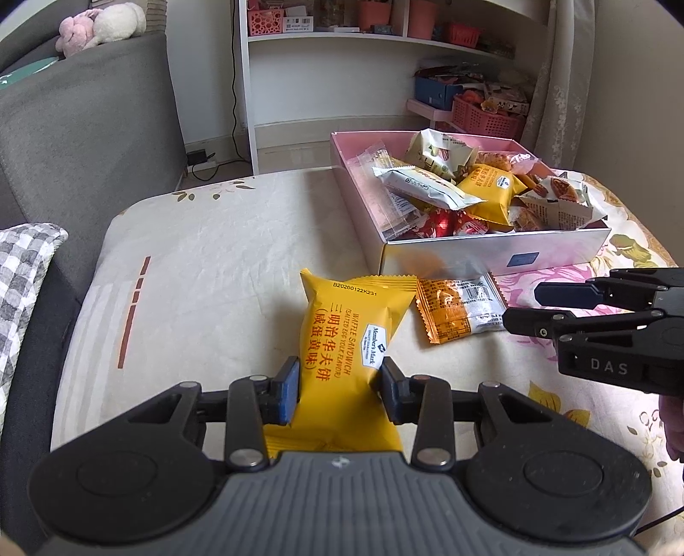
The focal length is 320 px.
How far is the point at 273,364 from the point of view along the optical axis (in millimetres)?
187

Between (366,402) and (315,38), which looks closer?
(366,402)

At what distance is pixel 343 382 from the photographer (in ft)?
0.43

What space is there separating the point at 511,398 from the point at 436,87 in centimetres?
117.9

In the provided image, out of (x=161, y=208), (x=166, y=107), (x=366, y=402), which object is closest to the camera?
(x=366, y=402)

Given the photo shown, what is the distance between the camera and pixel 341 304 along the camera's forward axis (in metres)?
0.15

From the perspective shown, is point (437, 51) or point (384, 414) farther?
point (437, 51)

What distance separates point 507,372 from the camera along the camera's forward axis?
0.19m

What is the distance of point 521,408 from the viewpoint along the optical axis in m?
0.08

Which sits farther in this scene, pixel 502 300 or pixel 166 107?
pixel 166 107

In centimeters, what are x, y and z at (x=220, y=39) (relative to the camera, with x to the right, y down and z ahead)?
(-37.4, -79.3, 71.5)

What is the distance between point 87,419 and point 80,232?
0.999 ft

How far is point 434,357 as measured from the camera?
19.4 centimetres

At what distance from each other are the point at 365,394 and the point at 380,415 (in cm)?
1.1

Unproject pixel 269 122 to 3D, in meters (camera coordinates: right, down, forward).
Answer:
(-0.258, -0.621, 1.039)

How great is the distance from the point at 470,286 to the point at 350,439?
15.2cm

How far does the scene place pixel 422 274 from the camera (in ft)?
0.72

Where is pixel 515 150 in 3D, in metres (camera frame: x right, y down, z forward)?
(0.236, -0.188, 0.349)

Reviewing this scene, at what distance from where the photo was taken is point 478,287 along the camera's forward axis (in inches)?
8.82

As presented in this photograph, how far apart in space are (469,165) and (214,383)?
1.015 feet

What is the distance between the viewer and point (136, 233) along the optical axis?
267 millimetres

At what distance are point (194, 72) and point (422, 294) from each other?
3.393 ft

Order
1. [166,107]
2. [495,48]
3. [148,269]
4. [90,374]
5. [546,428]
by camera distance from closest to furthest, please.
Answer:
[546,428]
[90,374]
[148,269]
[166,107]
[495,48]
